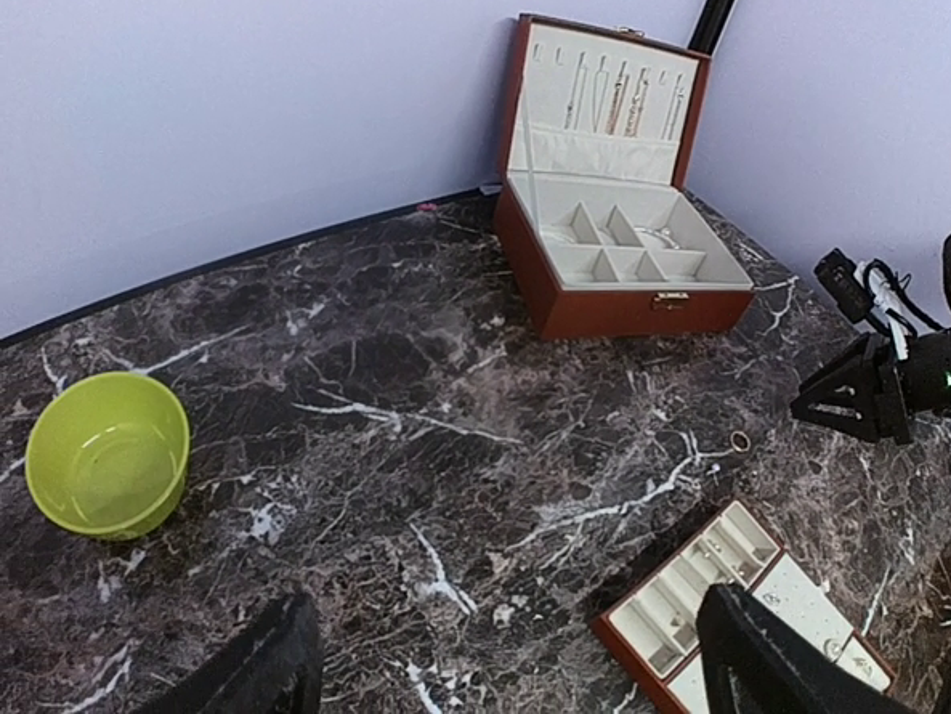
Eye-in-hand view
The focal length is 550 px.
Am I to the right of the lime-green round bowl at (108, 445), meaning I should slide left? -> yes
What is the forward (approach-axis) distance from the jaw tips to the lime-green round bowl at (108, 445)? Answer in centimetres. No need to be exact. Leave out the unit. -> 18
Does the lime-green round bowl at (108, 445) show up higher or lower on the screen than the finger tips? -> higher
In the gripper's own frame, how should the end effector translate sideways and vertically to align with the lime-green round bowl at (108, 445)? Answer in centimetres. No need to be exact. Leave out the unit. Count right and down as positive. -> -27, 10
